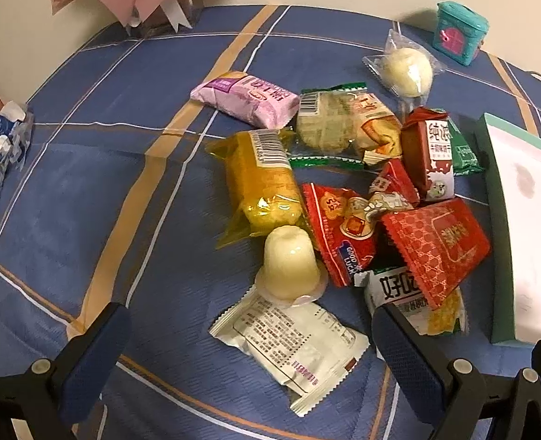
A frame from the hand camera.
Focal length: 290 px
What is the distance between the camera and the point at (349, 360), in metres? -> 0.159
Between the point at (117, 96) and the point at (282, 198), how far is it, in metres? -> 0.295
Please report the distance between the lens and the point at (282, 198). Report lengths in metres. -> 0.179
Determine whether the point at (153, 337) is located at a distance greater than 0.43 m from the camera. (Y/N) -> N
